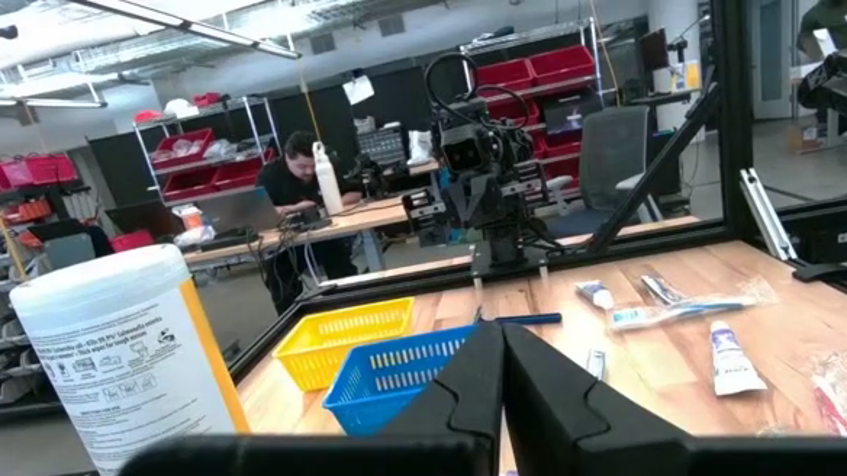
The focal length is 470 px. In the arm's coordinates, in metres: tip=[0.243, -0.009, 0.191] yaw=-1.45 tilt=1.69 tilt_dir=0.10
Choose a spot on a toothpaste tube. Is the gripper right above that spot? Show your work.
Toothpaste tube: pixel (737, 378)
Spot straight below the gripper: below the picture
Offset right in the picture: about 0.194 m
Offset up in the picture: about 0.251 m
Picture right, in the arm's axes = (cos(yaw), sin(yaw)) = (cos(-1.45), sin(-1.45)) = (0.121, -0.993)
Picture up, in the arm's axes = (-sin(yaw), cos(yaw)) = (0.993, 0.121)
Move = offset right * picture right + offset up * picture up = 0.194 * (0.121, -0.993) + 0.251 * (0.993, 0.121) = (0.273, -0.162) m
New position = tip + move = (0.243, -0.009) + (0.273, -0.162) = (0.516, -0.171) m
Distance to move = sqrt(0.273^2 + (-0.162)^2) = 0.317 m
Lined up (within 0.02 m)? 0.317 >= 0.02, so no
